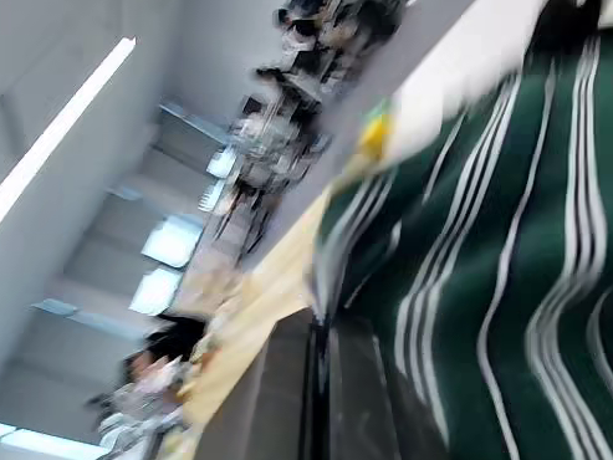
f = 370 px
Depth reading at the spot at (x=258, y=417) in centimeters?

6 cm

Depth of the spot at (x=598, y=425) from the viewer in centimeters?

13 cm

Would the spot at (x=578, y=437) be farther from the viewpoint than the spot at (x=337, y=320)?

yep

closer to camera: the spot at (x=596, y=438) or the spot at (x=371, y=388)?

the spot at (x=371, y=388)

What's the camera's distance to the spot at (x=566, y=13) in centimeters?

26 cm

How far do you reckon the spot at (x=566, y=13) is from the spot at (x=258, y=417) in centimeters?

32 cm

